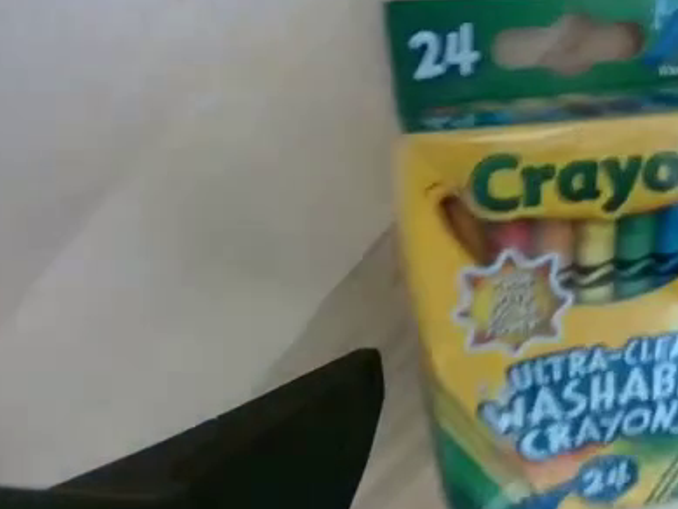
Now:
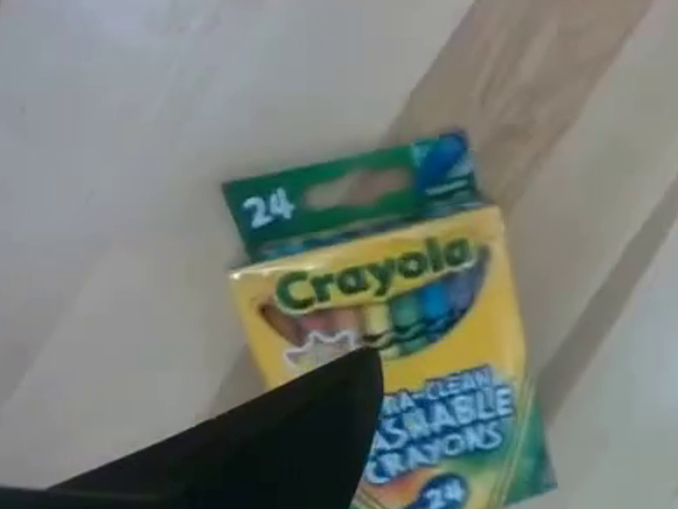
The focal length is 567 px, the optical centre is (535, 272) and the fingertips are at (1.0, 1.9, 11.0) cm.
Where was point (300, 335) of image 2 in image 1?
[489, 250]
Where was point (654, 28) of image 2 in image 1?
out of view
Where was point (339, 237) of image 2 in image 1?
[564, 112]
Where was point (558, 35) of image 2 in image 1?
out of view
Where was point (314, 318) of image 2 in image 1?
[514, 228]
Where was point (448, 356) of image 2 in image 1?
[668, 309]
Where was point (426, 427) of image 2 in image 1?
[610, 397]
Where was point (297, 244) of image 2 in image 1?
[493, 113]
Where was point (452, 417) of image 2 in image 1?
[646, 388]
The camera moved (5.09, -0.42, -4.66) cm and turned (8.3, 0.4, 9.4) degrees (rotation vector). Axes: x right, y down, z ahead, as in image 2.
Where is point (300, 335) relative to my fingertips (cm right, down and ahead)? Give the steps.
In image 1: (489, 250)
Lens distortion: small
Corrected for the turn = (489, 250) rotated by (-8.3, -0.4, -9.4) degrees = (489, 340)
Parallax in x = 489 - 300 = 189 px
Pixels from centre = 489 - 535 = -46 px
Depth = (focal length * move right - pixels from centre * move ahead) / parallax = (567 * 5.09 - (-46) * (-4.66)) / 189 = (2886.03 - 214.36) / 189 = 2671.67 / 189 = 14.1 cm
Right of the camera = (x - centre x) * depth / focal length = (300 - 535) * 14.1 / 567 = -5.8 cm
Down from the camera = (y - centre y) * depth / focal length = (335 - 272) * 14.1 / 567 = 1.6 cm
Offset = (right, down, depth) - fingertips = (-5.8, 1.6, 14.1) - (1.0, 1.9, 11.0) = (-6.8, -0.3, 3.1) cm
If I closed now, would that point be between the fingertips? no
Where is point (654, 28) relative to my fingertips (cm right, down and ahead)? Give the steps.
In image 1: out of view, so can't triangulate
Estimated depth ≈ 18.2 cm
Right of the camera = (x - centre x) * depth / focal length = (654 - 535) * 18.2 / 567 = 3.8 cm
Down from the camera = (y - centre y) * depth / focal length = (28 - 272) * 18.2 / 567 = -7.8 cm
Offset = (right, down, depth) - fingertips = (3.8, -7.8, 18.2) - (1.0, 1.9, 11.0) = (2.8, -9.7, 7.2) cm
If I closed now, would that point be between the fingertips? no
